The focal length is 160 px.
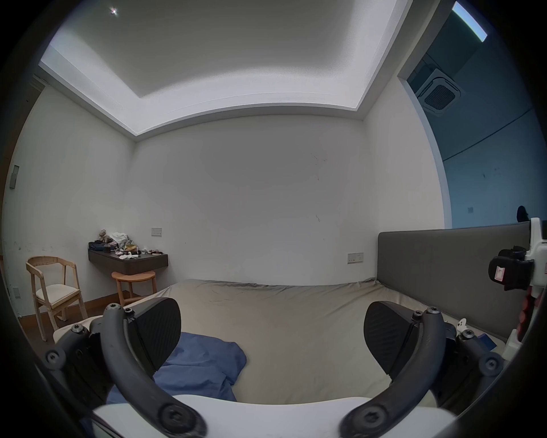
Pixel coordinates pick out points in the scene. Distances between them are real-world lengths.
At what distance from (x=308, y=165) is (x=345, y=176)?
0.405 metres

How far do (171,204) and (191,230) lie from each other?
1.363ft

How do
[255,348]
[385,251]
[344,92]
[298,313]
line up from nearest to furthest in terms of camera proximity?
[255,348], [298,313], [385,251], [344,92]

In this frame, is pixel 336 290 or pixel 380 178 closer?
pixel 336 290

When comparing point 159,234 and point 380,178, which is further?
point 159,234

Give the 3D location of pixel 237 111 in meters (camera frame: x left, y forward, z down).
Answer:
(0.419, 1.556, -1.242)

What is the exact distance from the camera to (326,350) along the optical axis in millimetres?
526

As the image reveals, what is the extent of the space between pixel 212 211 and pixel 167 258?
78.1 cm

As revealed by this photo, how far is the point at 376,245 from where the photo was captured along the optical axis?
4.758 ft

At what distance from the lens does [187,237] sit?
5.142 feet

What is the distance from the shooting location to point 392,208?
48.77 inches

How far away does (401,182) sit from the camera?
1079 mm

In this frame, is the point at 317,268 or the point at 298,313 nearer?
the point at 298,313

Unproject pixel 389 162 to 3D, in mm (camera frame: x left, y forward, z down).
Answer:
(-1096, 1220, -538)

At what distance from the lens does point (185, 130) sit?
169.6 cm

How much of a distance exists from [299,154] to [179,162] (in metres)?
1.399

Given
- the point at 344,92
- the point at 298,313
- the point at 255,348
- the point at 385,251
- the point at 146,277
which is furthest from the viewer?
the point at 344,92

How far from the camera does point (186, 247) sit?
1.559 metres

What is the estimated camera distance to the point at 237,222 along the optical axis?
1549 mm

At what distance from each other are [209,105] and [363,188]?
2.075 metres

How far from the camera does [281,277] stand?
4.852 ft

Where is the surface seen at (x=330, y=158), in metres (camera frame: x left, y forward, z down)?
(-0.598, 1.559, -0.639)

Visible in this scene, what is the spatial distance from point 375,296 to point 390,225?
0.678 meters
